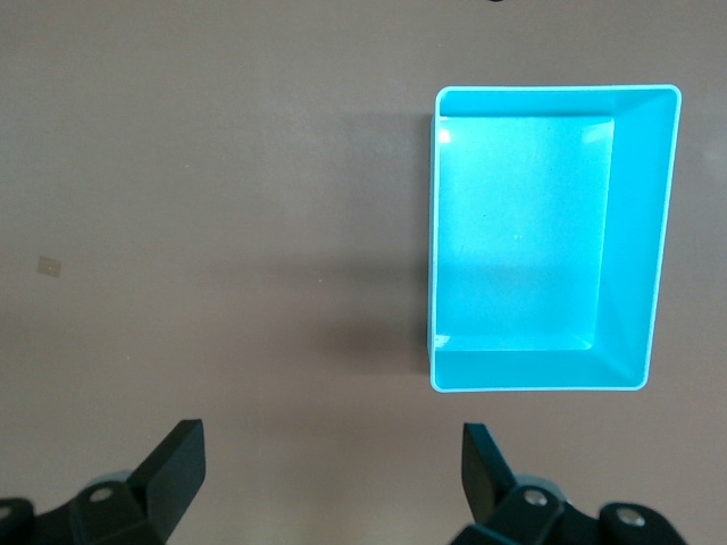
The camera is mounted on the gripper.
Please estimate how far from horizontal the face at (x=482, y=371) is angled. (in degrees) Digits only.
88
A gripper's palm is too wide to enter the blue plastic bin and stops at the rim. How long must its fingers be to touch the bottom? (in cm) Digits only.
9
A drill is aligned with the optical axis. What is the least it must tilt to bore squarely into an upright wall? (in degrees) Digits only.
80
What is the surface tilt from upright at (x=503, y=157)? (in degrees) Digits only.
89
